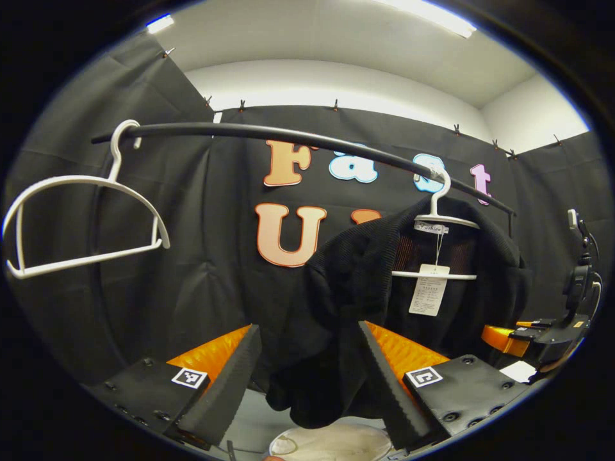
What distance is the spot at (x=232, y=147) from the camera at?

around 958 millimetres

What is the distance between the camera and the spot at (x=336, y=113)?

around 1024 millimetres

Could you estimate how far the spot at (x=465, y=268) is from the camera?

around 233 millimetres

